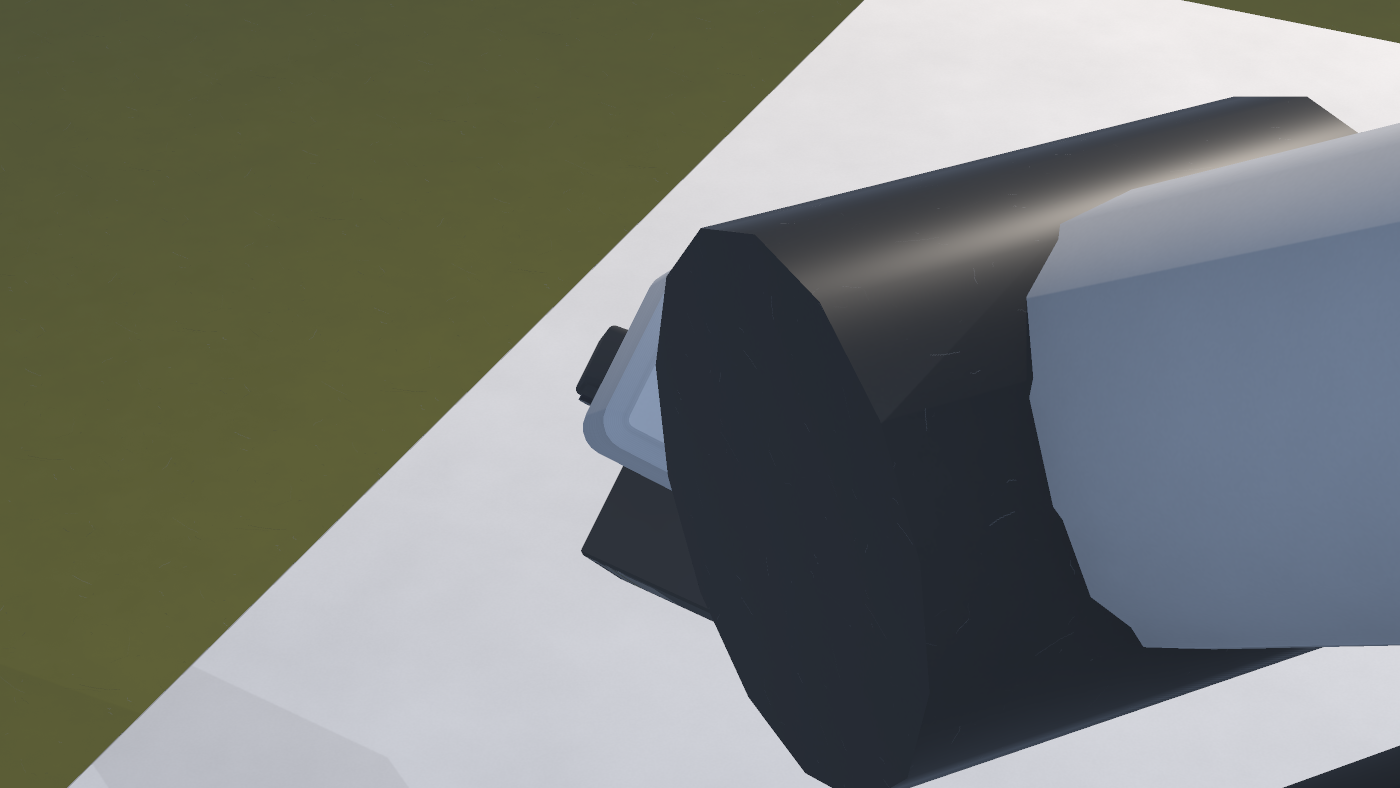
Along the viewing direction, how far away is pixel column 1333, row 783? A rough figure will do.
Depth: 44 cm.

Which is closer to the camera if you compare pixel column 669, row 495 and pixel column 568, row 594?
Pixel column 669, row 495 sits closer.

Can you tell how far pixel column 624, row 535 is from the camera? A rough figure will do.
About 71 cm.

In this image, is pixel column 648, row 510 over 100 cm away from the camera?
no

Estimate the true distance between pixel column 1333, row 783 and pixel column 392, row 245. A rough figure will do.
Roughly 198 cm in a straight line.

